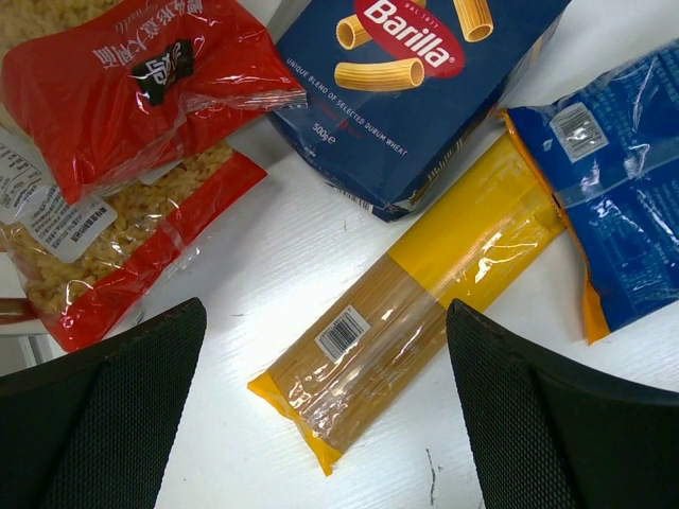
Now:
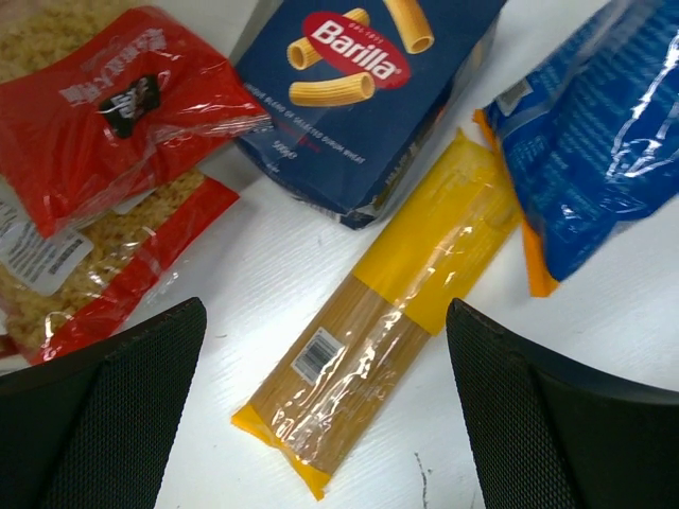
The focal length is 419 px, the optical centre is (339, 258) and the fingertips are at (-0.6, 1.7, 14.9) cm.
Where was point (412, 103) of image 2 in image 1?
[463, 95]
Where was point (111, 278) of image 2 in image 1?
[133, 249]
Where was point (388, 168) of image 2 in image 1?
[432, 162]
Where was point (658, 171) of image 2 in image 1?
out of view
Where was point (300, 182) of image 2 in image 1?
[337, 169]
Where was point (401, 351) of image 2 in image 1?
[429, 339]
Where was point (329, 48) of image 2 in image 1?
[381, 28]
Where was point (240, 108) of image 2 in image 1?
[275, 82]
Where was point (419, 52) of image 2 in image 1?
[477, 41]
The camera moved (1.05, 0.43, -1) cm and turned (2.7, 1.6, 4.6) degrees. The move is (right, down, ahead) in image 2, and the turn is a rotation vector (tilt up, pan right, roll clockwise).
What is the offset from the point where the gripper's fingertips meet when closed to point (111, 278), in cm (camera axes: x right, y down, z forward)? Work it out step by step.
Match in image 1: (133, 249)
Lens distortion: small
With the camera's turn undone = (133, 249) rotated by (-2.7, -1.6, -4.6) degrees = (119, 286)
Shift in x = 119 − 111 = 8 px, too small to triangulate
Estimated depth ≈ 26.4 cm
Right of the camera = (x − centre x) × depth / focal length = (111 − 339) × 26.4 / 419 = -14.4 cm
Down from the camera = (y − centre y) × depth / focal length = (278 − 258) × 26.4 / 419 = 1.3 cm
From the fingertips = (right, down, depth) − fingertips = (-14.4, 1.3, 26.4) − (-0.6, 1.7, 14.9) = (-13.8, -0.4, 11.5) cm
Between the fingers? no
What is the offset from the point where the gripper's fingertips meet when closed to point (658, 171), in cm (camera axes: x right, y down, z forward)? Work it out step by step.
Match in image 1: out of view, so can't triangulate
Estimated depth ≈ 20.5 cm
Right of the camera ≈ 15.9 cm
Down from the camera ≈ -4.3 cm
From the fingertips = (right, down, depth) − fingertips = (15.9, -4.3, 20.5) − (-0.6, 1.7, 14.9) = (16.5, -6.0, 5.6) cm
Between the fingers? no
